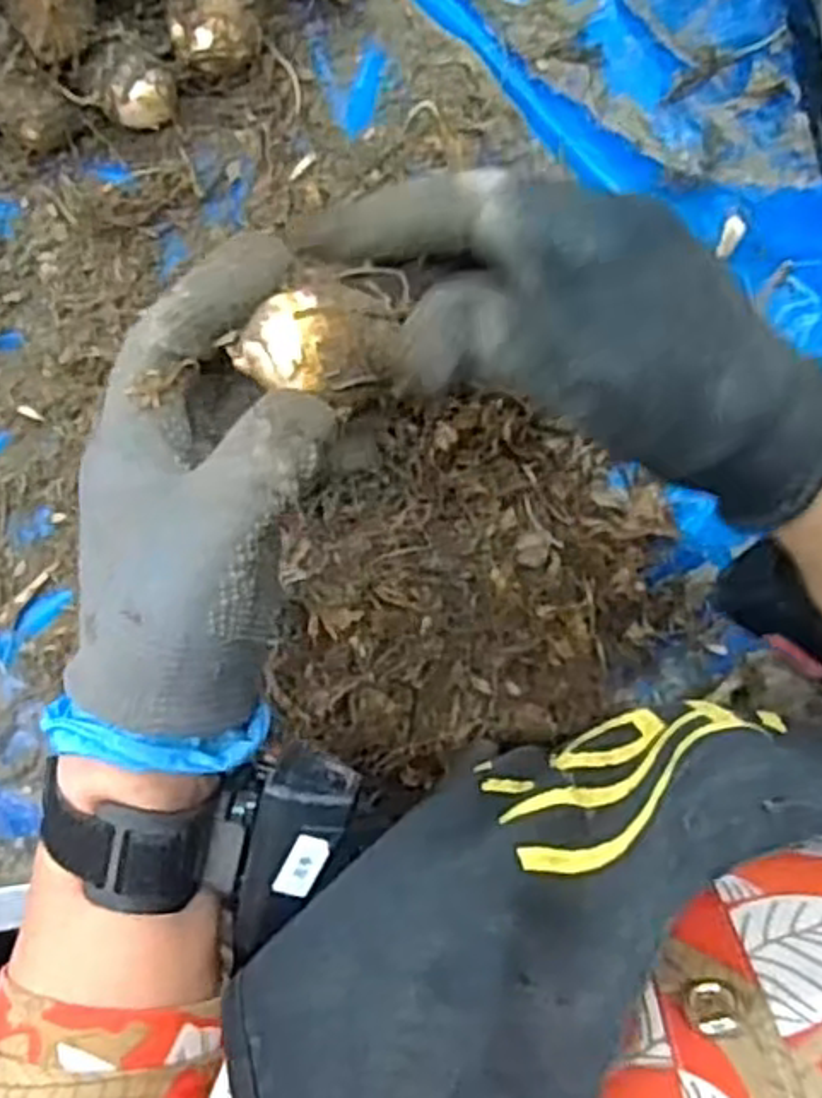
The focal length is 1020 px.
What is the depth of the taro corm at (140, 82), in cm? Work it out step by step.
Edge pixels: (132, 45), (133, 131)
Actual size ≈ 4.0 cm
Apparent size = √((133 − 132)² + (131 − 45)²) = 86 px
Distance from the camera = focal length × actual size / apparent size = 1020 × 4.0 / 86 = 47.4 cm
